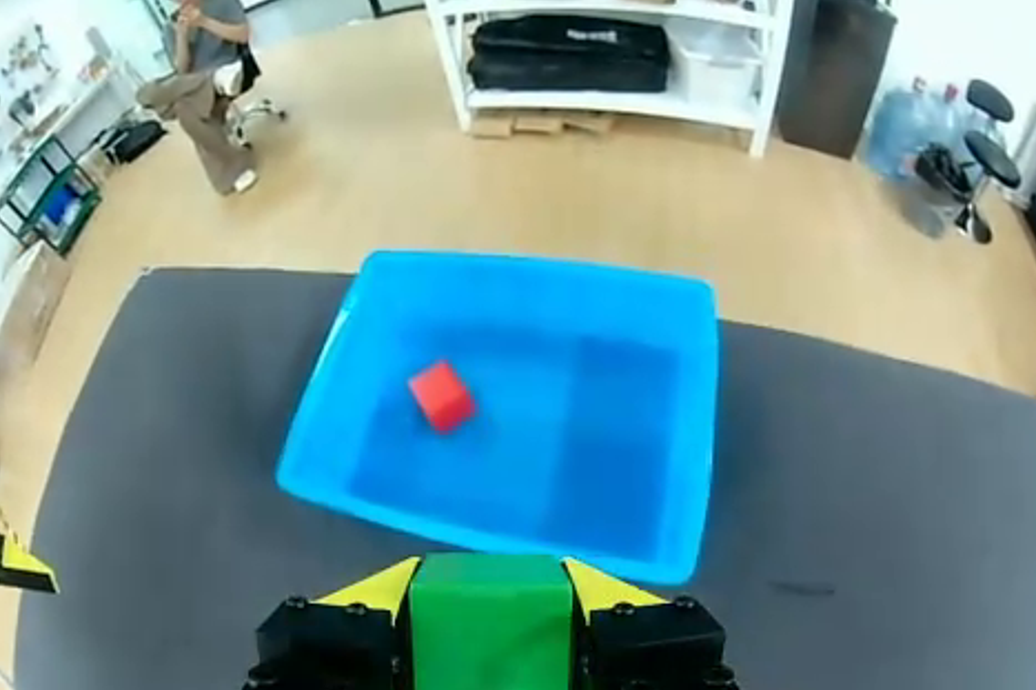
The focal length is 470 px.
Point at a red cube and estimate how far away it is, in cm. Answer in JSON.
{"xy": [440, 391], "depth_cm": 29.1}
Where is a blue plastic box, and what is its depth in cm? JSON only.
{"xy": [588, 362], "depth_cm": 31.7}
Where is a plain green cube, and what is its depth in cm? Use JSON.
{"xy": [491, 613], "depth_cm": 9.2}
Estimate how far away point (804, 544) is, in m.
0.25
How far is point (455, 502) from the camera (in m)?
0.29
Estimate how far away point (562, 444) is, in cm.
29.8
